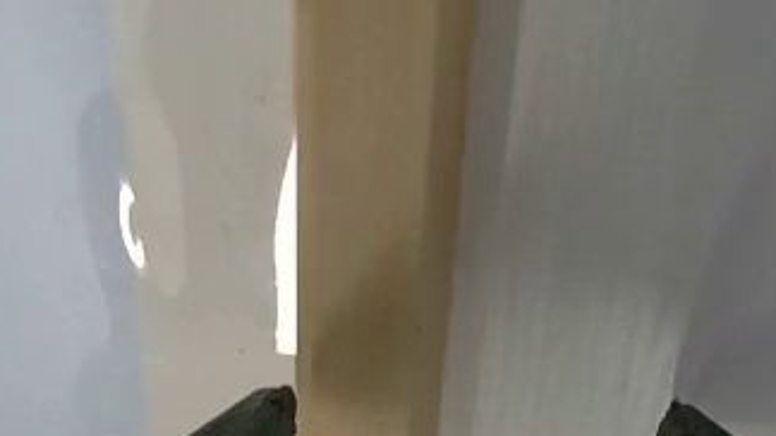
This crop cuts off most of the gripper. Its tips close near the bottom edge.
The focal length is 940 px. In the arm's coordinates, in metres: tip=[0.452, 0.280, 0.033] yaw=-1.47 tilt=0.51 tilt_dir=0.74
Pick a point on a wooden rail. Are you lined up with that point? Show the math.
Wooden rail: at (374, 92)
Spot straight below the gripper: (486, 392)
Offset right in the picture ≈ -0.015 m
Offset up in the picture ≈ 0.050 m
Picture right, in the arm's axes = (cos(yaw), sin(yaw)) = (cos(-1.47), sin(-1.47)) = (0.101, -0.995)
Picture up, in the arm's axes = (-sin(yaw), cos(yaw)) = (0.995, 0.101)
Move = offset right × picture right + offset up × picture up = -0.015 × (0.101, -0.995) + 0.050 × (0.995, 0.101) = (0.048, 0.020) m
Target = tip + move = (0.452, 0.280) + (0.048, 0.020) = (0.500, 0.300) m
Distance to move = √(0.048² + 0.020²) = 0.052 m
Lined up (within 0.02 m)? 0.052 ≥ 0.02, so no
